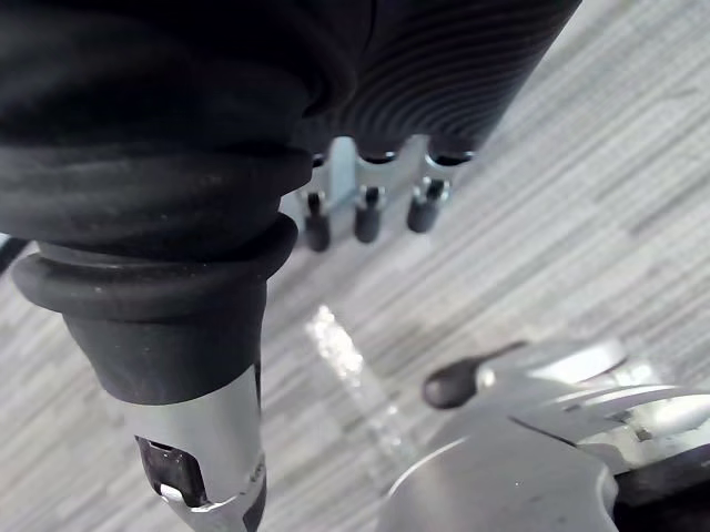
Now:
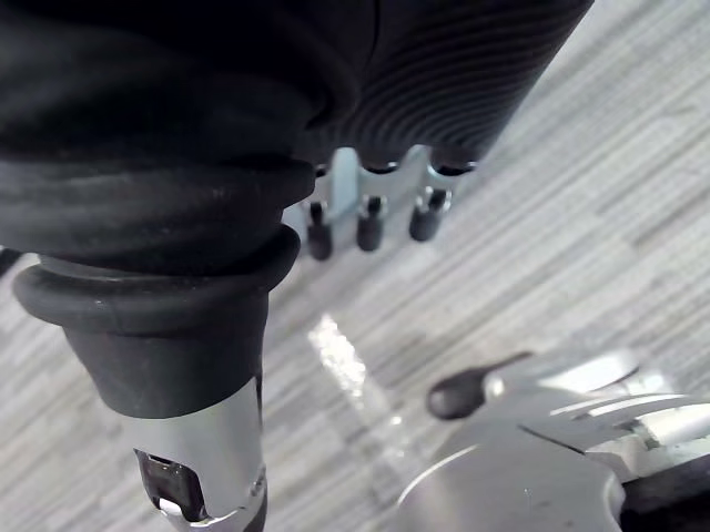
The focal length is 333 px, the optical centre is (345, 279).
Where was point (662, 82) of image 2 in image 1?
[664, 64]
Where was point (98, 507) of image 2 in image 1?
[105, 494]
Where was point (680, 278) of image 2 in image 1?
[678, 266]
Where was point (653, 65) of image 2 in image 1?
[655, 46]
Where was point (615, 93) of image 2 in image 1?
[615, 76]
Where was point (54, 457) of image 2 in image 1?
[62, 446]
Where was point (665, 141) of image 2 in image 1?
[666, 125]
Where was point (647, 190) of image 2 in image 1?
[646, 176]
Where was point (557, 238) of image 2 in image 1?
[554, 227]
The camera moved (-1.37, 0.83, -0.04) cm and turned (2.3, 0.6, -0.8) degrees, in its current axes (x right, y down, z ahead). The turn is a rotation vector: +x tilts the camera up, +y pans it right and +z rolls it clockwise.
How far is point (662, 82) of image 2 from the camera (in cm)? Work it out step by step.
Match in image 1: (664, 64)
Lens distortion: too large to triangulate
Estimated depth ≈ 55.3 cm
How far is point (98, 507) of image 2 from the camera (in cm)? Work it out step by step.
Match in image 1: (105, 494)
Lens distortion: small
Without the rotation = (105, 494) rotated by (-2.3, -0.6, 0.8) degrees = (90, 512)
Disparity in x = 90 − 98 = -8 px, too small to triangulate
Estimated depth ≈ 74.6 cm
